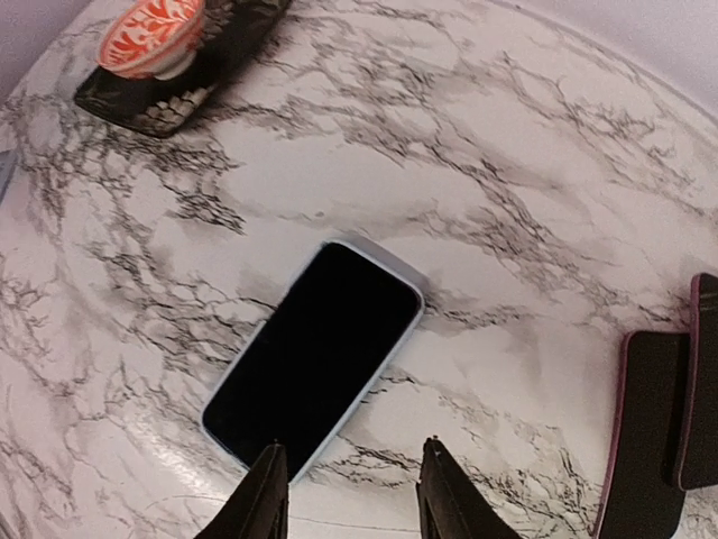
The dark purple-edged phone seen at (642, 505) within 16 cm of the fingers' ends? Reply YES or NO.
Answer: NO
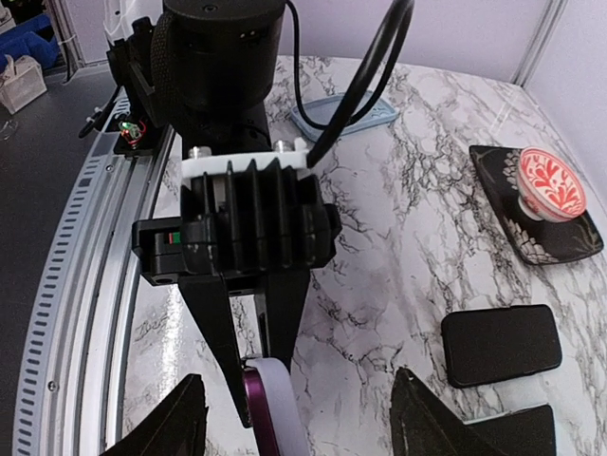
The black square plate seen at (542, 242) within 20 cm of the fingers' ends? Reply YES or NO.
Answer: NO
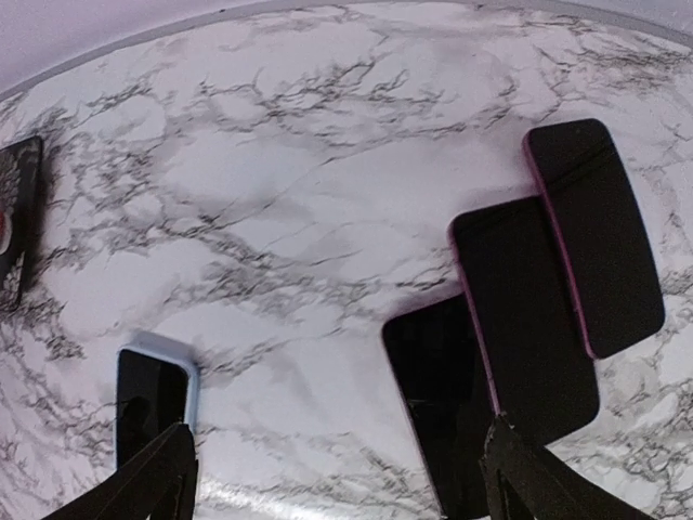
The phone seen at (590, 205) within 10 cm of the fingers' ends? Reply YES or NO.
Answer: NO
